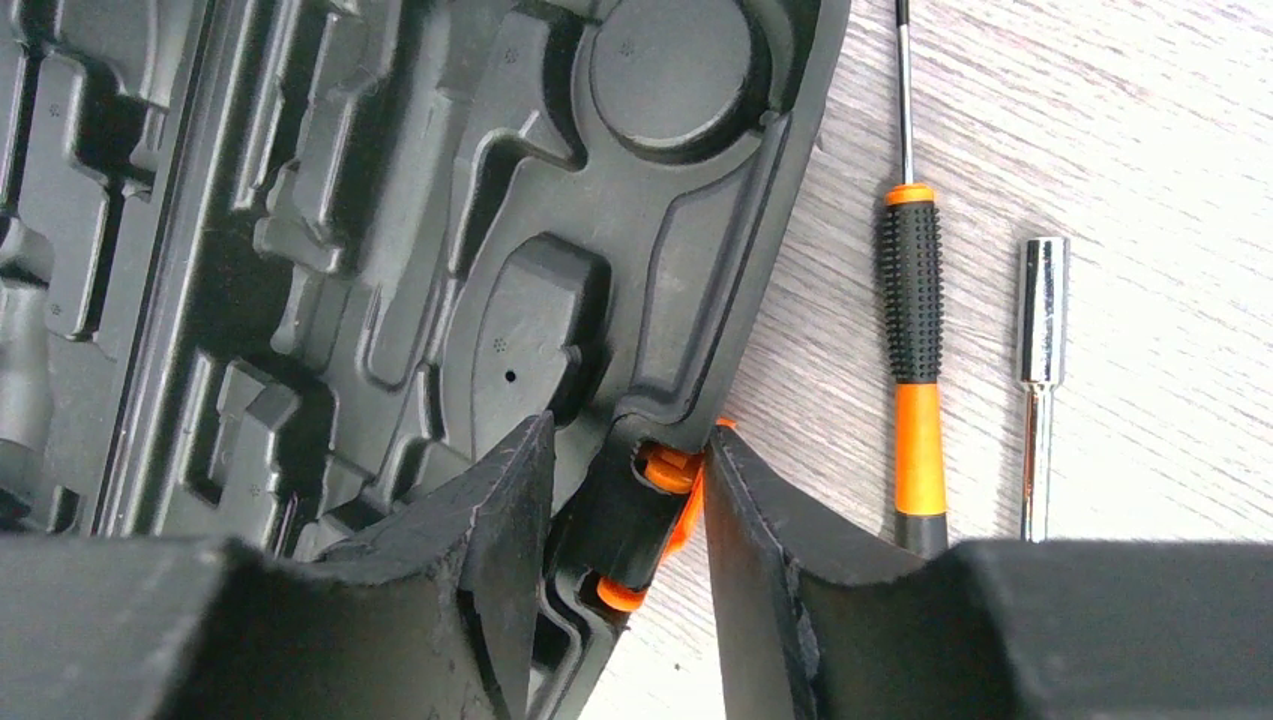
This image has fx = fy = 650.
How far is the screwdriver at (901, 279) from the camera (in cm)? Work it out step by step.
Physical size: about 1.4 cm
Opposite edges: (879, 280), (940, 278)
Size in pixels = sqrt((940 - 879)^2 + (280 - 278)^2) = 61 px
Distance = focal length * physical size / size in pixels = 650 * 1.4 / 61 = 14.9 cm
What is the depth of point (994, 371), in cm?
15.8
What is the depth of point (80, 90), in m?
0.177
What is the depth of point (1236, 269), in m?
0.144
